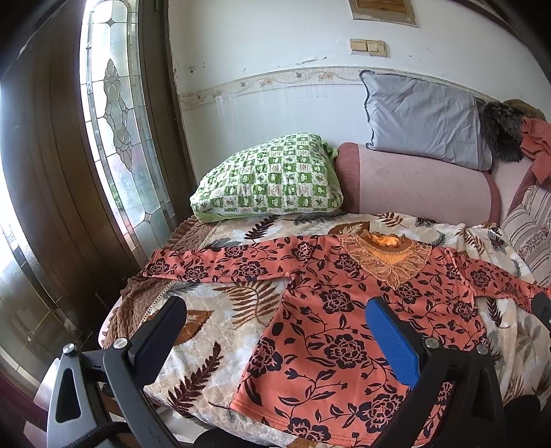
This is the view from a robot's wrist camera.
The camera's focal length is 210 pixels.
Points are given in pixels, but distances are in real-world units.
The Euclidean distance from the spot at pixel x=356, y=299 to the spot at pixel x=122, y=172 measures 106cm.
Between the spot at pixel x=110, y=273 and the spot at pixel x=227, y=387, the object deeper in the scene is the spot at pixel x=110, y=273.
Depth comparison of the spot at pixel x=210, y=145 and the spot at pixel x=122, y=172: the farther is the spot at pixel x=210, y=145.
